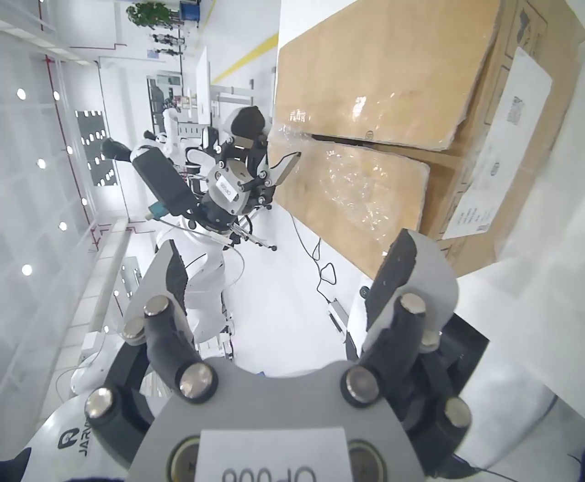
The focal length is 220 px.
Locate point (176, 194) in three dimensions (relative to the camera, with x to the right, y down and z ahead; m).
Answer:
(-0.110, -0.038, 0.219)

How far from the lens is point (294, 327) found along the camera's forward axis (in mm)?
2293

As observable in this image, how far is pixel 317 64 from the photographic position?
23.8 cm

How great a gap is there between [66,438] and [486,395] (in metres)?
0.885

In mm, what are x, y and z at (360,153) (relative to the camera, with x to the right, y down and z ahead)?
(68, -72, 198)

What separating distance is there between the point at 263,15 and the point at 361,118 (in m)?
2.780

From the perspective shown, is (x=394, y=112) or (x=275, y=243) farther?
(x=275, y=243)

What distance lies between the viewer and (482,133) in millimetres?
128

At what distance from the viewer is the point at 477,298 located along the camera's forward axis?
26.0 cm

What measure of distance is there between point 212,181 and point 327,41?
0.698 ft

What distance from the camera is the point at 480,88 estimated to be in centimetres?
11.1

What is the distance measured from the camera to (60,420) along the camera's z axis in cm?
33.5

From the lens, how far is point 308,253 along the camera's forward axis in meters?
1.865

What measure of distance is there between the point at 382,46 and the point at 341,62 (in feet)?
0.173

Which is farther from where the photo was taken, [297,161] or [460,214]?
[297,161]

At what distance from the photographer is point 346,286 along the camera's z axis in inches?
57.91

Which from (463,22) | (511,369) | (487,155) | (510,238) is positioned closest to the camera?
(463,22)

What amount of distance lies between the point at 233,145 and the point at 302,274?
1.798m

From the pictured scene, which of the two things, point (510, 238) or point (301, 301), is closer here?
point (510, 238)

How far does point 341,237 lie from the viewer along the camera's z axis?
0.251 meters

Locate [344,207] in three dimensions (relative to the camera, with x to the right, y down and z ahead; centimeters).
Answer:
(6.3, -2.6, 23.6)

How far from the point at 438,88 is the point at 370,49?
0.079 metres

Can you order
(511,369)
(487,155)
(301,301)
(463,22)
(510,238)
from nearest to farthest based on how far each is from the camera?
1. (463,22)
2. (487,155)
3. (510,238)
4. (511,369)
5. (301,301)
